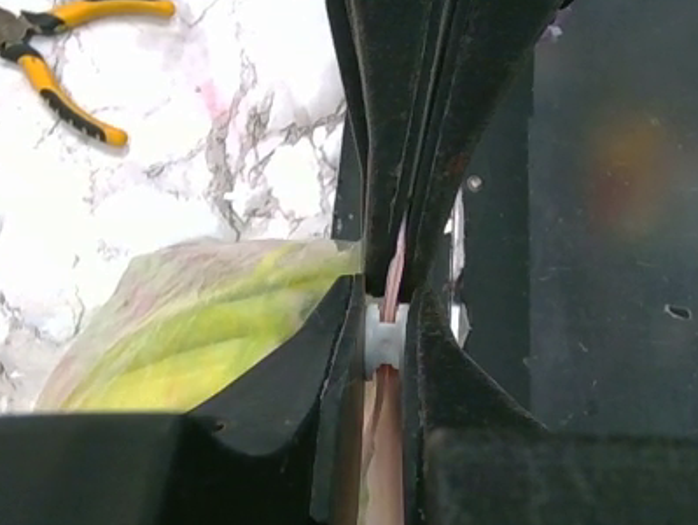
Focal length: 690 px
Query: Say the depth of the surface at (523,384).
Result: 0.487 m
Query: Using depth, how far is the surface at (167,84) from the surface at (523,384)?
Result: 0.328 m
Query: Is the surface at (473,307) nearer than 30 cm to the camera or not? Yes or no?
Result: no
